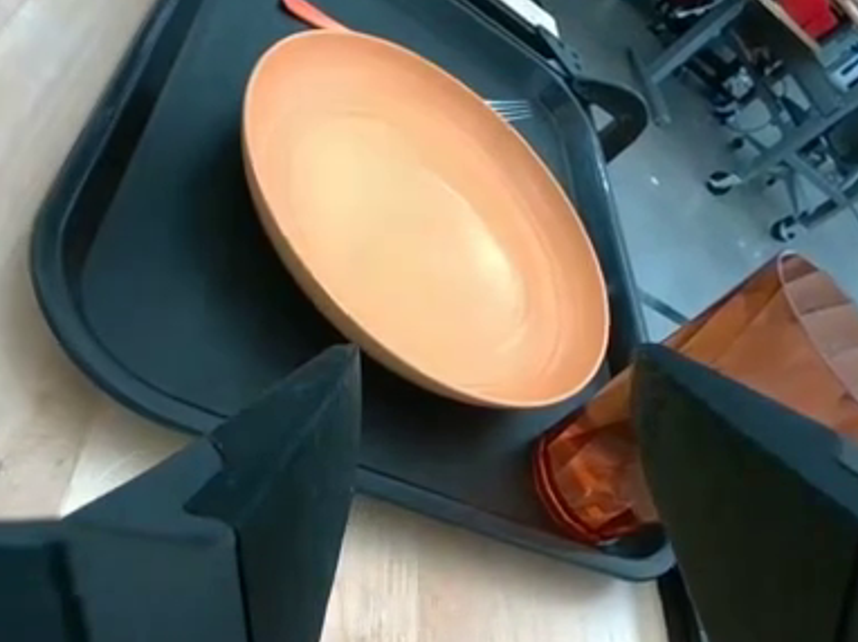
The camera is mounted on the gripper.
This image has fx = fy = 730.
Centering the tool tip on the tray located at column 151, row 225 calls for a sideways translation of 12.4 cm left.
Moving straight along its axis, the tool tip reaches the level of the tray located at column 151, row 225 after 19.1 cm.
